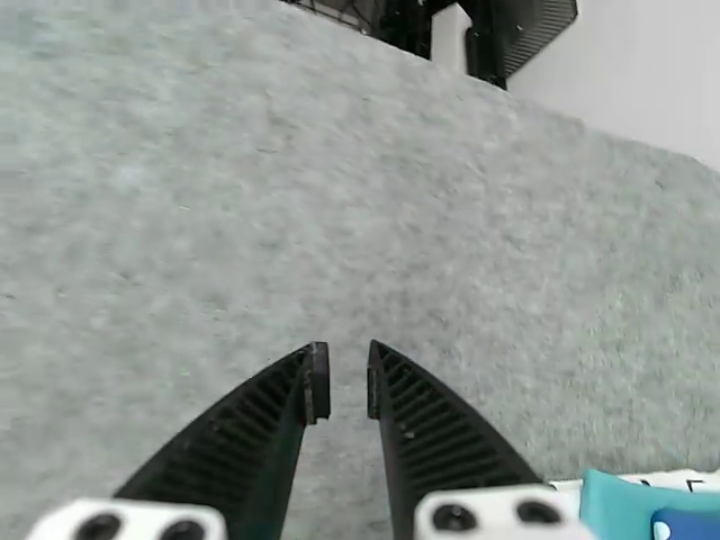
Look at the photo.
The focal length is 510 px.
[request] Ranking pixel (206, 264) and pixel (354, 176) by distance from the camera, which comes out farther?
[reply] pixel (354, 176)
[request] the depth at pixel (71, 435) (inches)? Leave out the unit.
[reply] 7
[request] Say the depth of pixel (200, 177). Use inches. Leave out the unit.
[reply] 9
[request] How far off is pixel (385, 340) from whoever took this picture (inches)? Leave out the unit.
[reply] 9
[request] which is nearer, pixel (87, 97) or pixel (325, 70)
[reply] pixel (87, 97)
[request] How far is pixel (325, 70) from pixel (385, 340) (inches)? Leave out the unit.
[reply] 5
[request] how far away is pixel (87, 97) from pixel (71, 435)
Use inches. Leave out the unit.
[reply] 5
